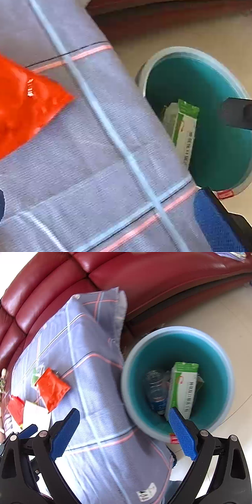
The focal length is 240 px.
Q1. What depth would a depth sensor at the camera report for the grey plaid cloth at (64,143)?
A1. The camera sees the grey plaid cloth at (64,143) at a depth of 18.6 cm.

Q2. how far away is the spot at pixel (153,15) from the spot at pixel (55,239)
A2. In the real scene, the spot at pixel (55,239) and the spot at pixel (153,15) are separated by 69.0 cm, point to point.

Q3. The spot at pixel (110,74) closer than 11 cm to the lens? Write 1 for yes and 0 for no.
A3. 0

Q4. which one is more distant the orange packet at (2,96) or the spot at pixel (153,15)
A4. Looking at the orange packet at (2,96) and the spot at pixel (153,15), the one further back is the spot at pixel (153,15).

